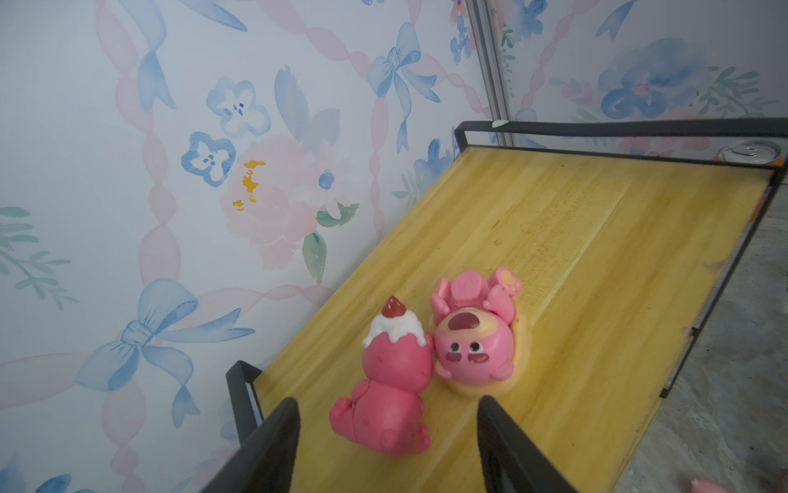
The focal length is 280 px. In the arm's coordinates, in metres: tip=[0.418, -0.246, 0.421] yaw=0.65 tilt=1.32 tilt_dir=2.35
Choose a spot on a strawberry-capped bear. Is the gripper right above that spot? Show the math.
Strawberry-capped bear: at (376, 418)
Where the gripper would land: (448, 456)
Error right in the image ≈ -0.018 m
Error up in the image ≈ 0.008 m
Image right, in the arm's axes = (cos(yaw), sin(yaw)) = (cos(0.65), sin(0.65)) = (0.796, 0.605)
Image up, in the arm's axes = (-sin(yaw), cos(yaw)) = (-0.605, 0.796)
Move = error right · image right + error up · image up = -0.018 · (0.796, 0.605) + 0.008 · (-0.605, 0.796) = (-0.019, -0.005) m
Target = tip + move = (0.418, -0.246) + (-0.019, -0.005) = (0.399, -0.251) m
Length of the move = √((-0.019)² + (-0.005)²) = 0.01965 m
Lined up (within 0.02 m)? 0.01965 < 0.02, so yes
